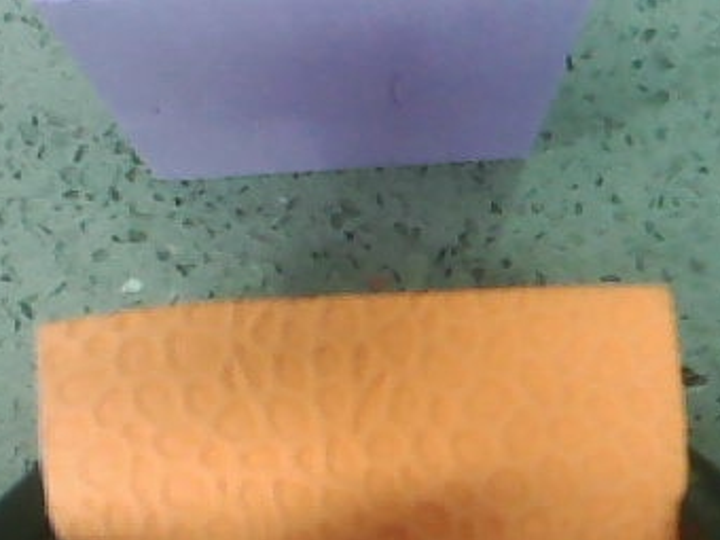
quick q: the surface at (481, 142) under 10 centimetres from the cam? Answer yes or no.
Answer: No.
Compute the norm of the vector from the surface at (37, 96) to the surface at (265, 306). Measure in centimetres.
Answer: Around 9.2 centimetres.
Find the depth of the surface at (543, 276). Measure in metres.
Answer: Around 0.160 metres.
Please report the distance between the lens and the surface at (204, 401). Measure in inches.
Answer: Around 3.7 inches.
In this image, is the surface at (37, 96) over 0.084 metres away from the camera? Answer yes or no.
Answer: Yes.
